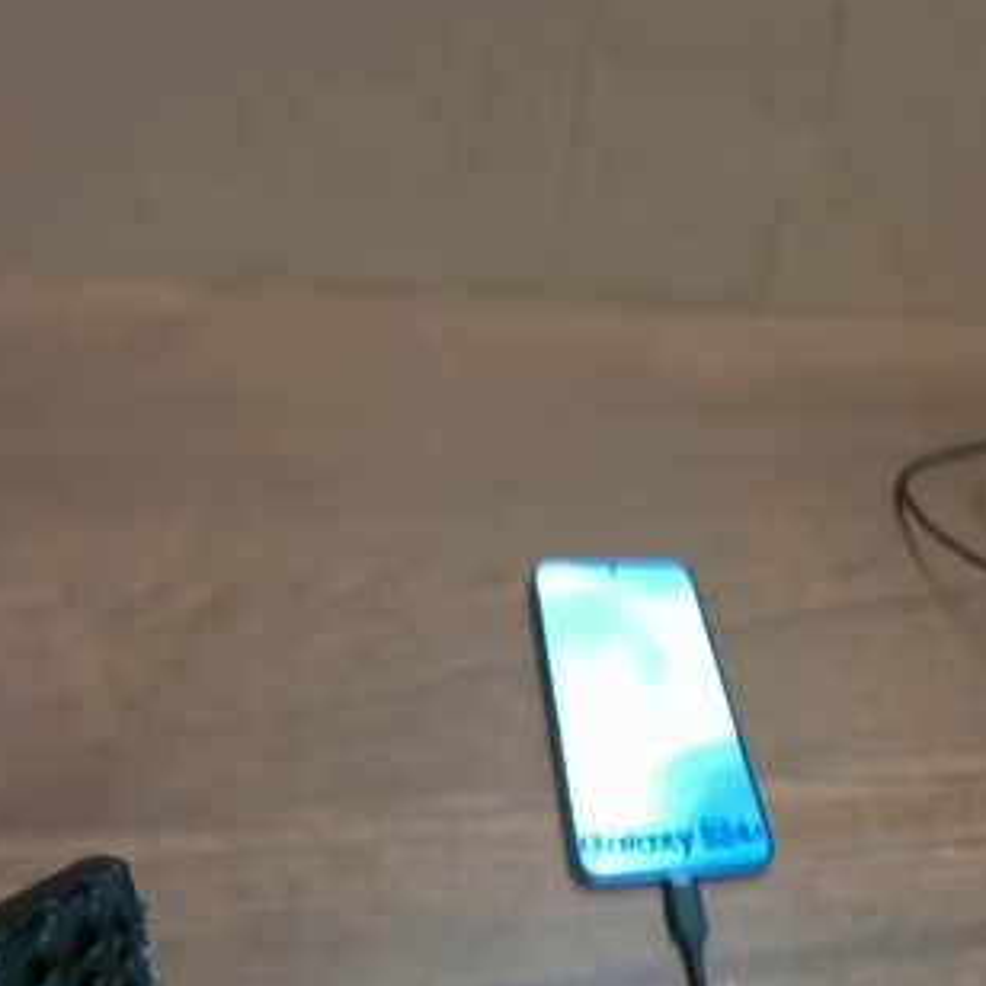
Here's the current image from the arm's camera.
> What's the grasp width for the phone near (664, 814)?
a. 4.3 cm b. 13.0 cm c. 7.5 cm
c
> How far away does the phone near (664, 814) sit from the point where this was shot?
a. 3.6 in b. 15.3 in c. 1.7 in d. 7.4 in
b
